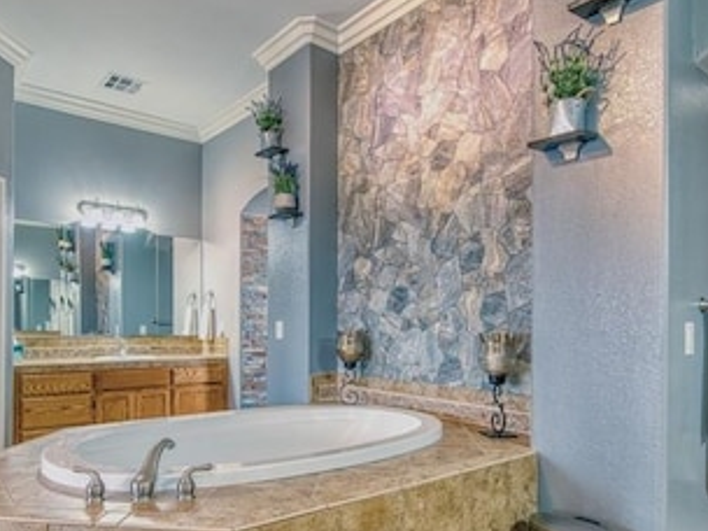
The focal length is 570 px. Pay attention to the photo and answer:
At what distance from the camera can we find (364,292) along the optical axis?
3.49 meters

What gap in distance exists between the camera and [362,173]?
3601mm

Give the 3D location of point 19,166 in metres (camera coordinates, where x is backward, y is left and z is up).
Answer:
(-4.33, 2.64, 0.75)

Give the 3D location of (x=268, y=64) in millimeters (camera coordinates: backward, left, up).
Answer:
(-4020, 612, 1348)

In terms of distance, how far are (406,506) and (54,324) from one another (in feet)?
12.4

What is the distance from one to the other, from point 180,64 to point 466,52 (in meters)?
2.11

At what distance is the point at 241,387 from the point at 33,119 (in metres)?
2.72

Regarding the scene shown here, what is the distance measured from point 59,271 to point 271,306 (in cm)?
199

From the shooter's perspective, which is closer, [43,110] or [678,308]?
[678,308]

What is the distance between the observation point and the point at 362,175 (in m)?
3.60

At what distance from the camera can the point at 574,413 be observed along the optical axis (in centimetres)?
221

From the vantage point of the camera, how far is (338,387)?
3.54 meters

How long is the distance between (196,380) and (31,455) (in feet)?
8.87

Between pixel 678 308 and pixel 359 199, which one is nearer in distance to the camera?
pixel 678 308

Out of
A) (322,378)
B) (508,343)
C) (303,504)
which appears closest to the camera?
(303,504)

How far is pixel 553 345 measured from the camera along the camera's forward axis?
230cm

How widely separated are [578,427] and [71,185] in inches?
166

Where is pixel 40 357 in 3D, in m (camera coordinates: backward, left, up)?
(-4.24, 2.50, -0.75)

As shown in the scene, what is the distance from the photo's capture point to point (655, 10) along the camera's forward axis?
2168 mm

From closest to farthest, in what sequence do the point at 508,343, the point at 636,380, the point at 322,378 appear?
the point at 636,380, the point at 508,343, the point at 322,378

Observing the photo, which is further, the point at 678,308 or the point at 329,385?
the point at 329,385

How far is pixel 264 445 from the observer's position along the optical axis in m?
2.68

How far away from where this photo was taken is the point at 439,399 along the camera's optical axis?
9.87 feet
